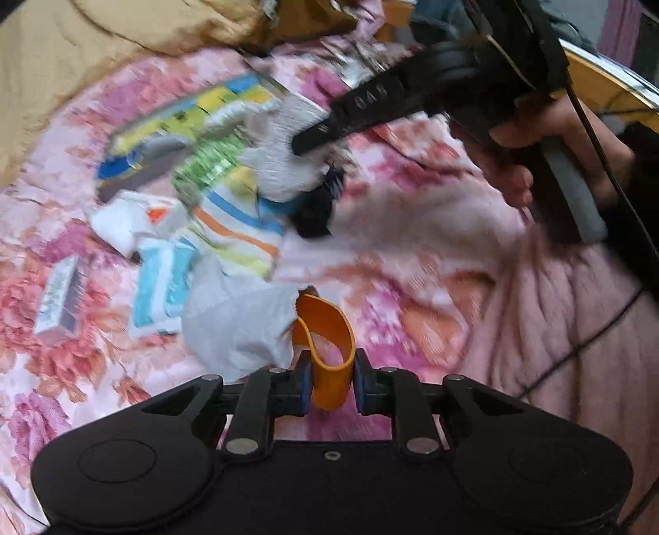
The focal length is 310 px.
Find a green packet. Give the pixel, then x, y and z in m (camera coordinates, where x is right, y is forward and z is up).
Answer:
[206,169], at (-0.163, 0.353, 0.148)

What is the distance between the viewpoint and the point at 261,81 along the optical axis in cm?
56.0

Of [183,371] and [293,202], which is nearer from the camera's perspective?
[183,371]

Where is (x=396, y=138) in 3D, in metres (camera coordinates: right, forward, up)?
(0.083, 0.369, 0.193)

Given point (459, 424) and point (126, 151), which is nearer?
point (459, 424)

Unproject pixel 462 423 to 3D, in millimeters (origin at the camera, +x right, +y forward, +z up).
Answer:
(35, 71, -37)

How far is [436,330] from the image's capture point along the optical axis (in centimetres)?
25.2

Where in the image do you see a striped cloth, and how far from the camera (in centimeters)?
[239,231], 31.4 centimeters

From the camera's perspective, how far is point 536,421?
2.39 inches

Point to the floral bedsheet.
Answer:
(412, 296)

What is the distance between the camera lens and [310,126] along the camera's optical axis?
0.200m

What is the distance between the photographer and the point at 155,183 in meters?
0.409

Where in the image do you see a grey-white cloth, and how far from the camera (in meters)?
[243, 325], 0.157 meters

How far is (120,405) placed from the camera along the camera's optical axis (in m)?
0.210

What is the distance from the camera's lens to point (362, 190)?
1.159 ft

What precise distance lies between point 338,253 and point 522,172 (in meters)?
0.189

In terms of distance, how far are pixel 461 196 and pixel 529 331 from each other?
170mm

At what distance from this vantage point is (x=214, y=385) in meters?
0.090

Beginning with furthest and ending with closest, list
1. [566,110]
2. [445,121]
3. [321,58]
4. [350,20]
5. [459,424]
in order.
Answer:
[321,58]
[350,20]
[445,121]
[566,110]
[459,424]

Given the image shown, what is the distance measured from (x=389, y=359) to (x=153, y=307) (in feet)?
0.703

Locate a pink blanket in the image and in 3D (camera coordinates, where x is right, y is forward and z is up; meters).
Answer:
[556, 329], at (0.150, 0.166, -0.031)

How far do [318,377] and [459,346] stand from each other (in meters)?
0.159
